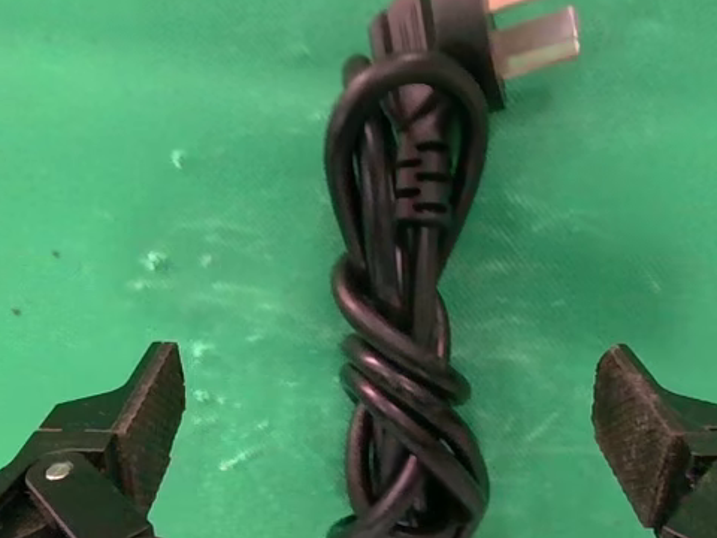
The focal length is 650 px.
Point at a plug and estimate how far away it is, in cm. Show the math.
Location: (438, 17)
Edge pixels: (371, 38), (577, 38)
Apparent span = 577 - 371 = 206 px
True span: about 4.7 cm
Distance from the camera = focal length * true span / apparent span = 650 * 4.7 / 206 = 14.8 cm
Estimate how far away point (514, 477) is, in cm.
19.4
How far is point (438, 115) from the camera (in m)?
0.144
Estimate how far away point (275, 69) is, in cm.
17.5
